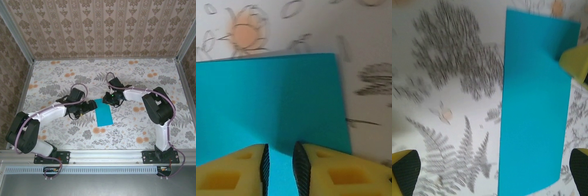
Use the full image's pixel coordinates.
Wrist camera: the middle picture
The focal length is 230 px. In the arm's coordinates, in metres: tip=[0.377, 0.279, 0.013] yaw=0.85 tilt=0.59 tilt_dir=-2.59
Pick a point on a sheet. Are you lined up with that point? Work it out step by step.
Sheet: pixel (257, 101)
Going straight down, the gripper lands at: (288, 151)
Offset right in the picture: about -0.014 m
Offset up in the picture: about 0.020 m
Picture right, in the arm's axes = (cos(yaw), sin(yaw)) = (cos(0.85), sin(0.85)) = (0.660, 0.751)
Picture up, in the arm's axes = (-sin(yaw), cos(yaw)) = (-0.751, 0.660)
Move = offset right * picture right + offset up * picture up = -0.014 * (0.660, 0.751) + 0.020 * (-0.751, 0.660) = (-0.024, 0.003) m
New position = tip + move = (0.377, 0.279) + (-0.024, 0.003) = (0.353, 0.282) m
Distance to move = sqrt((-0.024)^2 + 0.003^2) = 0.024 m
Lined up (within 0.02 m)? 0.024 >= 0.02, so no
